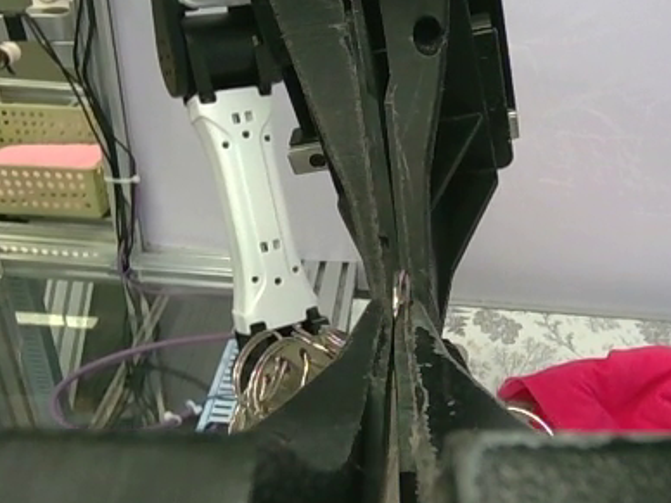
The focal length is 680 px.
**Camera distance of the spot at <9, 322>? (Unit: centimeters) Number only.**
82.7

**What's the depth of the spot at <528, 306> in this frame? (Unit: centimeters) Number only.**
89.7

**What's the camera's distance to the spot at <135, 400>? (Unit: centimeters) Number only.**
72.0

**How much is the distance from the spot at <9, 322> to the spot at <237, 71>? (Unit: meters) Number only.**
0.477

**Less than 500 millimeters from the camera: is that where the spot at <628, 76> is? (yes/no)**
no

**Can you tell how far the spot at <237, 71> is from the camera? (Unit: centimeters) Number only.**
53.3

